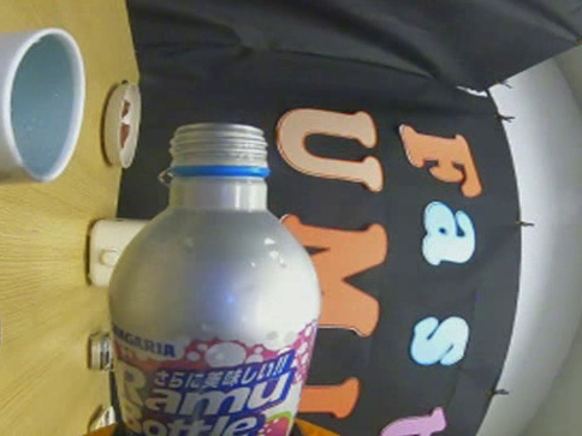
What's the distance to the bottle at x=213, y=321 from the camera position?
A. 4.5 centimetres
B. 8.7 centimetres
B. 8.7 centimetres
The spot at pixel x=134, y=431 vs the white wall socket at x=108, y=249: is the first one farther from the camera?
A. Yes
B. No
B. No
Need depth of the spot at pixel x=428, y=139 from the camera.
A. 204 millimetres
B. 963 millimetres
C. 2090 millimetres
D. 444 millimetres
B. 963 millimetres
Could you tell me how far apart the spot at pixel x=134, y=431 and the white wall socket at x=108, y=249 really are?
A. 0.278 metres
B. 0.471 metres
B. 0.471 metres
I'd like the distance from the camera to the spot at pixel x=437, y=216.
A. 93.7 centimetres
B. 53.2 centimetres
A. 93.7 centimetres
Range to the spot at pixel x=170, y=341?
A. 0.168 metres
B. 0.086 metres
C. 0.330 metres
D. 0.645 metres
B. 0.086 metres
